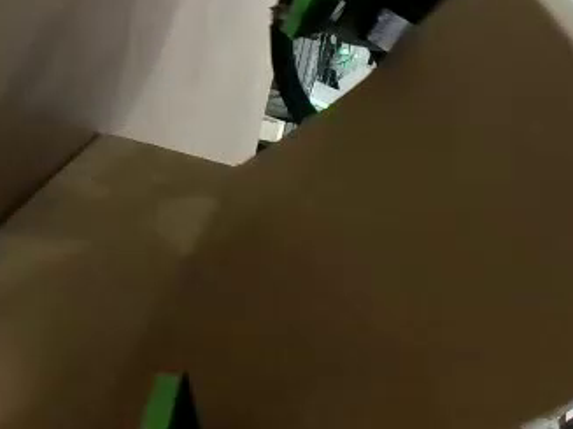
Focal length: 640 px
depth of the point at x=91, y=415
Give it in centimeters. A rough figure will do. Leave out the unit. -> 19
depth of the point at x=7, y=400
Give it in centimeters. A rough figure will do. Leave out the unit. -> 19
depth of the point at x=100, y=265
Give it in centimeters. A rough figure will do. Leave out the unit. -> 25
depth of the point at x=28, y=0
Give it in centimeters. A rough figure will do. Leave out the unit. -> 23
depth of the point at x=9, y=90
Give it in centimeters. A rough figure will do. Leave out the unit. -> 24
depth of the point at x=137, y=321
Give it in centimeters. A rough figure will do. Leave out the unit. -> 23
